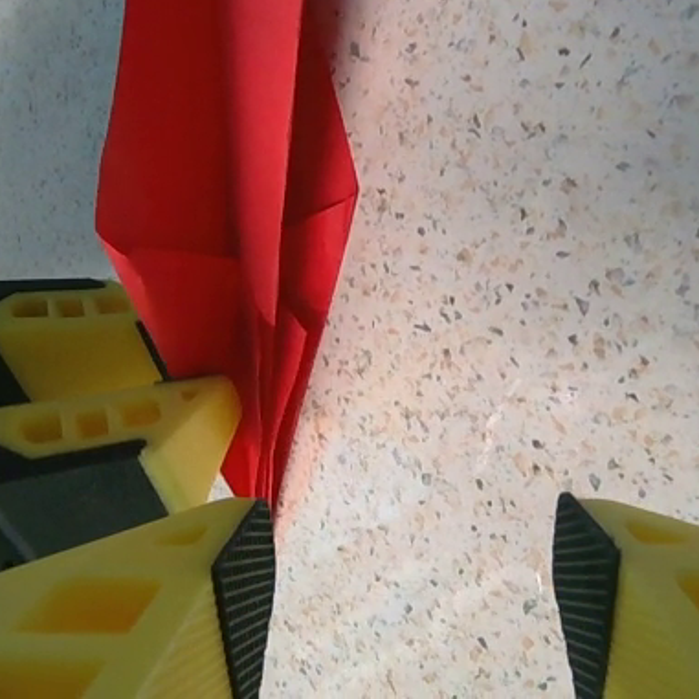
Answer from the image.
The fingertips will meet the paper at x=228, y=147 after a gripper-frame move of 2 in to the left, 1 in up and 4 in forward.
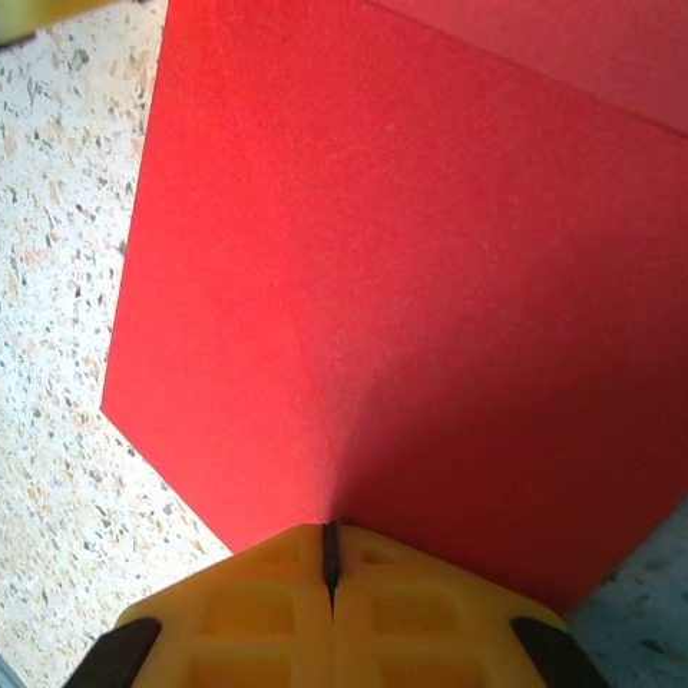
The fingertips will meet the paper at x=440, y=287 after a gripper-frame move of 0 in to the right, 2 in up and 0 in back.
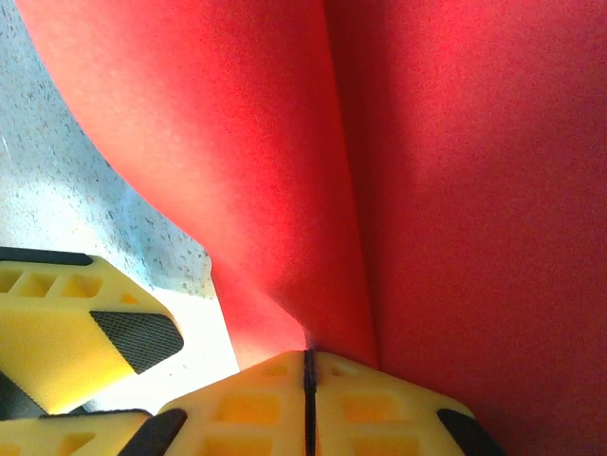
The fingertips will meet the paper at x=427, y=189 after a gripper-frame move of 1 in to the right, 2 in up and 1 in back.
